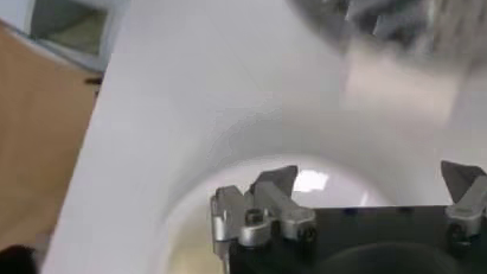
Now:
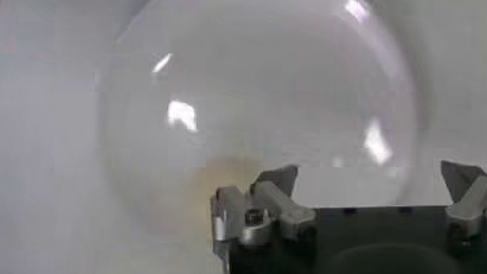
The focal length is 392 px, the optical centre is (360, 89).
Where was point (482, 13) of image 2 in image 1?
hidden
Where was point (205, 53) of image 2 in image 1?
hidden
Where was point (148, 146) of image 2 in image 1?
out of view
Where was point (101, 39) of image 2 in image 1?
[145, 226]
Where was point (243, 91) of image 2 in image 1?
hidden
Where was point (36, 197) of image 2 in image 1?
out of view
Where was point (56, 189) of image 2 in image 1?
out of view
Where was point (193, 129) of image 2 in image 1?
out of view
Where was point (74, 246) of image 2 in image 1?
out of view
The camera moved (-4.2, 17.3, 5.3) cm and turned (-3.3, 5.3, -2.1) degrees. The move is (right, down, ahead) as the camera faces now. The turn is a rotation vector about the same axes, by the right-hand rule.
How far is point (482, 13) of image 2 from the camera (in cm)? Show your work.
In image 1: hidden, so can't triangulate
Depth: about 44.6 cm
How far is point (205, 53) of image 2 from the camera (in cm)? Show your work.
In image 1: hidden, so can't triangulate
Depth: about 38.8 cm
